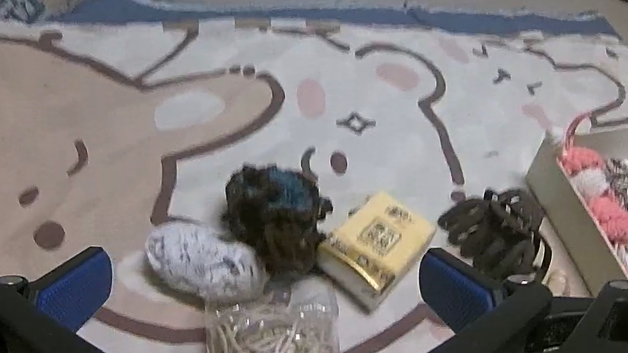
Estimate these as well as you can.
> If this image were projected onto a thin translucent screen, which side of the dark blue-brown scrunchie would the pink knitted doll seem to be on, right or left, to someone standing beside the projector?
right
> Which would survive longer if the image were gradually cropped from the left: the pink knitted doll or the dark blue-brown scrunchie?
the pink knitted doll
> If detections are sorted by top-left-origin y in descending order, which comes first, the pink knitted doll or the white speckled pouch?
the white speckled pouch
> If the screen darkens row by row starting at the bottom, which of the white speckled pouch or the pink knitted doll goes dark first?
the white speckled pouch
